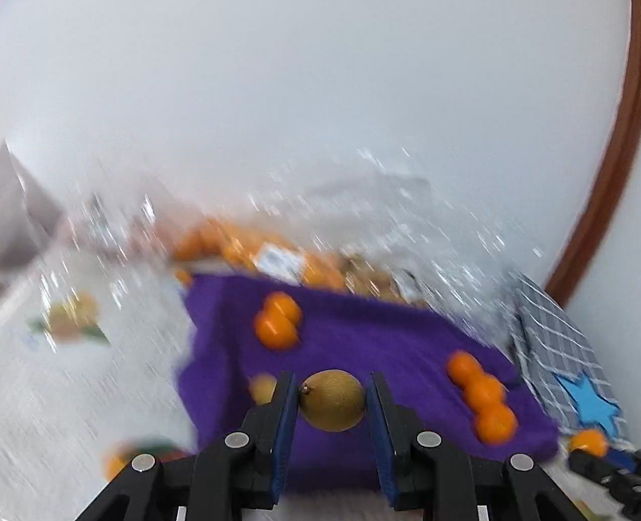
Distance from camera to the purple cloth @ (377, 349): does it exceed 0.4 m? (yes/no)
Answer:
No
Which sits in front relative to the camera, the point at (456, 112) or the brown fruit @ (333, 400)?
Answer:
Should be the brown fruit @ (333, 400).
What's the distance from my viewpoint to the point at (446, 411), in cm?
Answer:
Looks like 25.7 cm.
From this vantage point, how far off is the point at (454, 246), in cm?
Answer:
Around 41.5 cm.
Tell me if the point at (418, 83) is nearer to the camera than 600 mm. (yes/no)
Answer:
Yes
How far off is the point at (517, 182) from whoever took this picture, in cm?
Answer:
Estimated at 50.8 cm.
